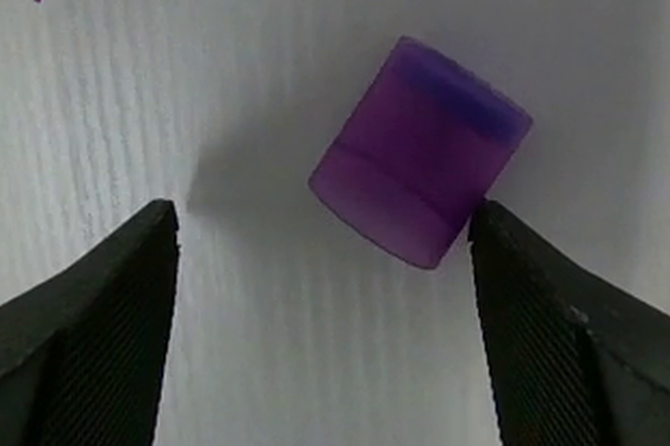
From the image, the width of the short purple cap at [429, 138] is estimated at one inch.
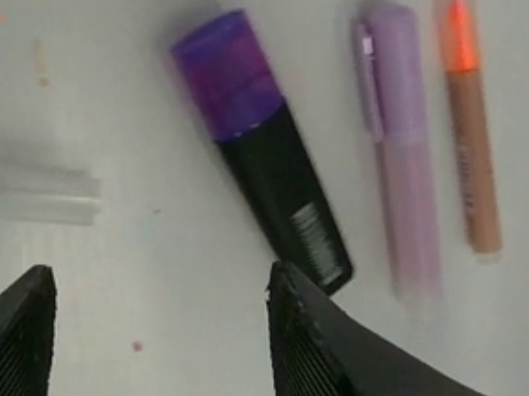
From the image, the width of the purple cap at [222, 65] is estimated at one inch.
